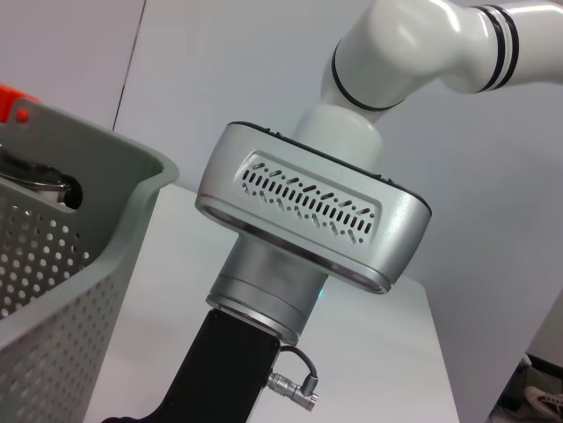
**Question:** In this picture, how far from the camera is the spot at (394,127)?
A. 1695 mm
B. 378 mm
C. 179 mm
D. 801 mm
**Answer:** D.

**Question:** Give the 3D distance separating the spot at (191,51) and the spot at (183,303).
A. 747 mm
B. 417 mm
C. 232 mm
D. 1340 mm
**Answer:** B.

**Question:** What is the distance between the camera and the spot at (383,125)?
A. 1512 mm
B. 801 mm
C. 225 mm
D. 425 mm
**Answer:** B.

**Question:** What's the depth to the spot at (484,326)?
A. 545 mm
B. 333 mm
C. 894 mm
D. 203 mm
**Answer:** C.

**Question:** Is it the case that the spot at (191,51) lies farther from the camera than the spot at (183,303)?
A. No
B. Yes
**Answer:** B.

